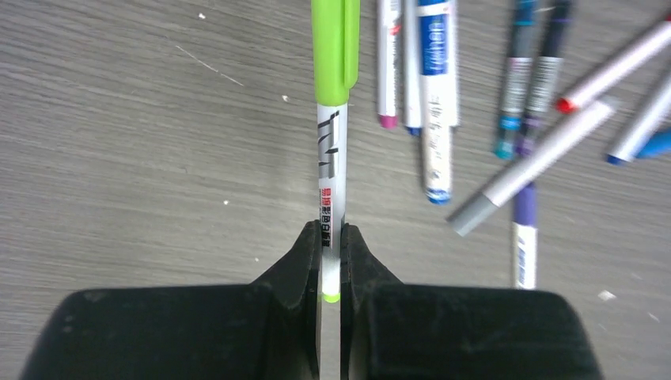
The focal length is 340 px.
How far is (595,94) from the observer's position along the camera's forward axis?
7.95 inches

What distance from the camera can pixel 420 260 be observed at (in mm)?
245

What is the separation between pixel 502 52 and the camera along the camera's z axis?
19.2 centimetres

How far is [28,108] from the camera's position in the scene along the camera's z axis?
17.5 centimetres

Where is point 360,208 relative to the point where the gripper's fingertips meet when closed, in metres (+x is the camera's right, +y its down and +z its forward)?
(0.019, -0.007, 0.072)

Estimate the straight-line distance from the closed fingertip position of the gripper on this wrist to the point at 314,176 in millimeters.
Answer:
66

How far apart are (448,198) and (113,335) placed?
20.1 centimetres

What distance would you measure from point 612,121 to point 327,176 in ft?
0.694

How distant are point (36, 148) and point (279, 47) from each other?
143mm

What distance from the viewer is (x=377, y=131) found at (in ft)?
0.664

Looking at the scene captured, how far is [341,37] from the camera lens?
94mm

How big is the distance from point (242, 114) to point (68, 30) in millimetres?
89

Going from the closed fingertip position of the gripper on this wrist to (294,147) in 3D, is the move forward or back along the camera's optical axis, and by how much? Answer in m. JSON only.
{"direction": "forward", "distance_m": 0.051}

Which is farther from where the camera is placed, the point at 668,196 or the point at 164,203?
the point at 668,196

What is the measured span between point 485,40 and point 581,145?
0.331 ft

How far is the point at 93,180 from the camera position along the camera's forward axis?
19.4 centimetres

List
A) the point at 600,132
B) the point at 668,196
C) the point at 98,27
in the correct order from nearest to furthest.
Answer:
the point at 98,27, the point at 600,132, the point at 668,196

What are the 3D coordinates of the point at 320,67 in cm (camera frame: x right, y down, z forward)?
(-0.4, -3.6, 10.0)

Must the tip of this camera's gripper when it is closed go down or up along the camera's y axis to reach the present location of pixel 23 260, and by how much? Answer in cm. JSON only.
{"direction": "down", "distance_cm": 2.5}

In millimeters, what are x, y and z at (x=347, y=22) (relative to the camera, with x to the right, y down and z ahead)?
(3, -46, 92)

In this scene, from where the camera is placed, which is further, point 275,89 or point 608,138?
point 608,138

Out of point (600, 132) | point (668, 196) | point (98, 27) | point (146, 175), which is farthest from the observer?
point (668, 196)

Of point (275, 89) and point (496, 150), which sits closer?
point (275, 89)

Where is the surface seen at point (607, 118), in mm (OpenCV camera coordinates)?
(175, -47, 217)

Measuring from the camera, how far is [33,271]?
0.212 metres

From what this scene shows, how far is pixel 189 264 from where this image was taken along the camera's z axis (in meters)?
0.224
